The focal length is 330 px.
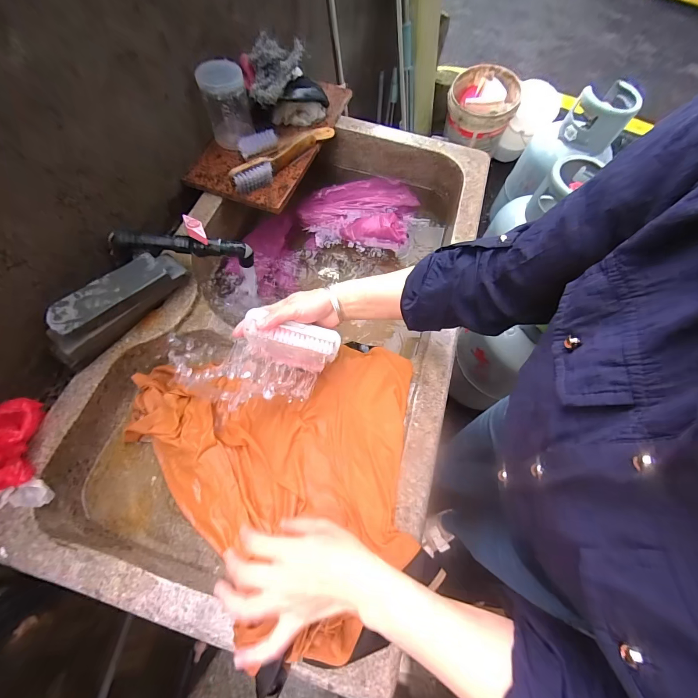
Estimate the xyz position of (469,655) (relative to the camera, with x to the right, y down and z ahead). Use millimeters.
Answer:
(96, 245, 259)

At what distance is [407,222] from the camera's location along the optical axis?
756mm

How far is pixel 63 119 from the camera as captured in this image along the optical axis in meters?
0.40

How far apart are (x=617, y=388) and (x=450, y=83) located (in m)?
1.74

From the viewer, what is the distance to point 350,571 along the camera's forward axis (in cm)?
30.4

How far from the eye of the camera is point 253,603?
29.1 cm

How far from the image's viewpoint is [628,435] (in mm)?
185

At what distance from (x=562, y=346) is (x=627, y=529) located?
4.79 inches

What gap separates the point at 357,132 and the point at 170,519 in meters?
0.84

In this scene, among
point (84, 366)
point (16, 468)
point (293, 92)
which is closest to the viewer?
point (16, 468)

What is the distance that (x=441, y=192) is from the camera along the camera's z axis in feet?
2.54

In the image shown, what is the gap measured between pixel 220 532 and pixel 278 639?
0.609 feet

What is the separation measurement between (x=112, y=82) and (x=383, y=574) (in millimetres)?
677

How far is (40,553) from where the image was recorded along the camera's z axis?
1.253 ft

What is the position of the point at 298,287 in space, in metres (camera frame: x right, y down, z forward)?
(-0.104, -0.127, 0.675)

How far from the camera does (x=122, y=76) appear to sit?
45.0cm

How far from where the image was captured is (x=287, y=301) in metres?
0.45

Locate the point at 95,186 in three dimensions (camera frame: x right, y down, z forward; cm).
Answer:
(-36.7, -23.5, 47.0)

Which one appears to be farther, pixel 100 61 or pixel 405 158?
pixel 405 158

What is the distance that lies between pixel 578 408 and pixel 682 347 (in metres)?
0.07

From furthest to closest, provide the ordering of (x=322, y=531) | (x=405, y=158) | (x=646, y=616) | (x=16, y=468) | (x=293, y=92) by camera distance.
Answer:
(x=405, y=158)
(x=293, y=92)
(x=16, y=468)
(x=322, y=531)
(x=646, y=616)

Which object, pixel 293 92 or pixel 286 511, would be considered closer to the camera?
pixel 286 511

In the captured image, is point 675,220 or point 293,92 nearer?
point 675,220
